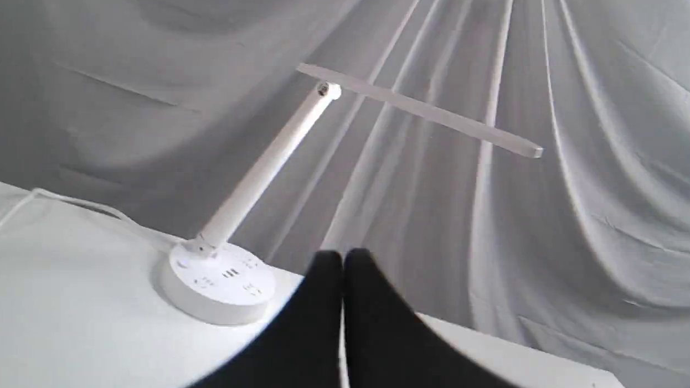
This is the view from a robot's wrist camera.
Estimate how far from the lens the lamp near (266, 166) is. (in m)
0.61 metres
Kindly provide the distance between the lamp near (266, 166) and point (683, 264). (in m)
1.78 metres
whats closer to the camera point (683, 264) or point (279, 254)
point (279, 254)
Between point (108, 26) and point (109, 123), how far is it in m?
0.27 metres
Which is farther out, point (631, 192) or point (109, 123)?
point (631, 192)
what is distance of point (536, 178) to the camera
(in m)
1.60 metres
